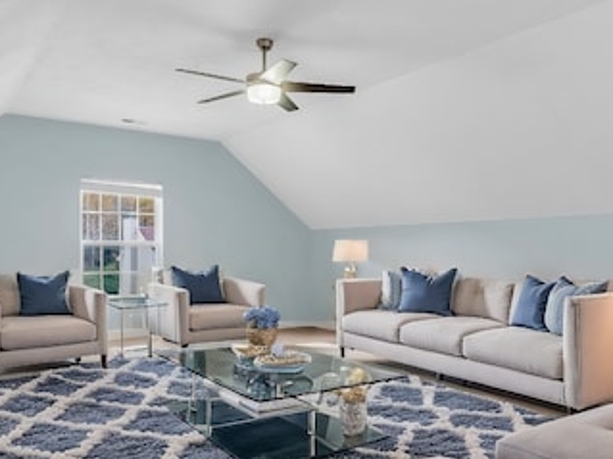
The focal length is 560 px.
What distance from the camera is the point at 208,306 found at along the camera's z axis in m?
5.78

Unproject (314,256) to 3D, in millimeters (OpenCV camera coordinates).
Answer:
(108, 388, 7896)

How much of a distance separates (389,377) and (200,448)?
1.09 m

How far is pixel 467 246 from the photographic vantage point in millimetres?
5690

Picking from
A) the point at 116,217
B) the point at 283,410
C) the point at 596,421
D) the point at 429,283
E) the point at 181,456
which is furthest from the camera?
the point at 116,217

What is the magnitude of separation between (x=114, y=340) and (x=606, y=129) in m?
5.24

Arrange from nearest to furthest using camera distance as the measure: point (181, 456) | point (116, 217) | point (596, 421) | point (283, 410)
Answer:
point (596, 421) < point (181, 456) < point (283, 410) < point (116, 217)

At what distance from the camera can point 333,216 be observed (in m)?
7.27

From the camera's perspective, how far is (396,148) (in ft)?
17.8

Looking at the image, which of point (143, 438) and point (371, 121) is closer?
point (143, 438)

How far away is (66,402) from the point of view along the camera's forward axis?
3.82 m

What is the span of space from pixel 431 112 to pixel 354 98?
0.77 meters

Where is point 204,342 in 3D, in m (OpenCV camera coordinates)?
(-1.01, 1.13, 5.52)

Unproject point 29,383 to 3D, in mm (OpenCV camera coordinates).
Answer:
(-2134, 1191, 4311)

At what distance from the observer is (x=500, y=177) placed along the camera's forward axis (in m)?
4.92

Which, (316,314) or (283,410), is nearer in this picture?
(283,410)

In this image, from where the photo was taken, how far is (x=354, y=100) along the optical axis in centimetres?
519

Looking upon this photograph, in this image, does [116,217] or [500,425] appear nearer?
[500,425]

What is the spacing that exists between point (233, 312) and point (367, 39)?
2.99 metres

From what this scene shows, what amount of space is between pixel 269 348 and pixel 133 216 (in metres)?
3.83

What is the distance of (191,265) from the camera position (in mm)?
7004

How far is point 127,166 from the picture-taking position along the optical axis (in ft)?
21.7

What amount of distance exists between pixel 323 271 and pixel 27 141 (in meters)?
3.90
